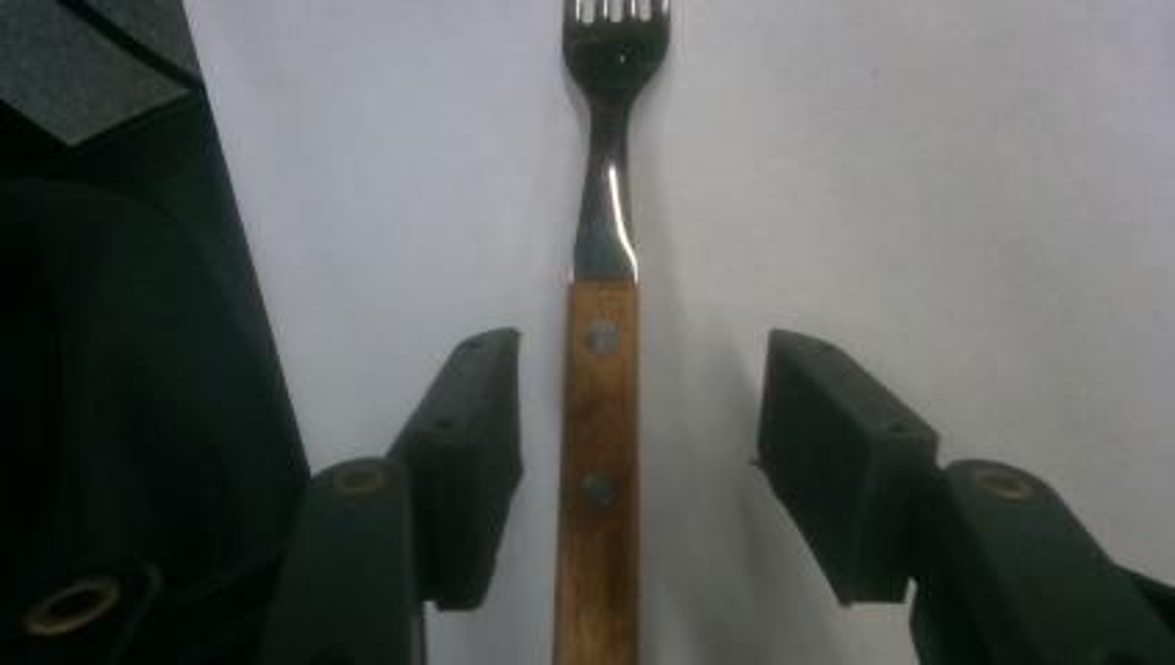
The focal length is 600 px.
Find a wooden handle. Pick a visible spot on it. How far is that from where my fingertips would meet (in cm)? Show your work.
Where the fingertips would meet: at (634, 368), depth ≈ 11.2 cm
Wooden handle: at (597, 608), depth ≈ 10.2 cm
Ahead = object depth − fingertip depth = 10.2 − 11.2 = -1.0 cm
Right of the fingertips ≈ -0.7 cm
Down from the fingertips ≈ 4.0 cm
Distance = √(ahead² + right² + down²) = √((-1.0)² + (-0.7)² + 4.0²) = 4.2 cm
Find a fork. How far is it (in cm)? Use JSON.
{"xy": [613, 45], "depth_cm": 13.3}
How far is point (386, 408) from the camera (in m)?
0.129
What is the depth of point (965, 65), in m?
0.126
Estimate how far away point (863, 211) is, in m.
0.124
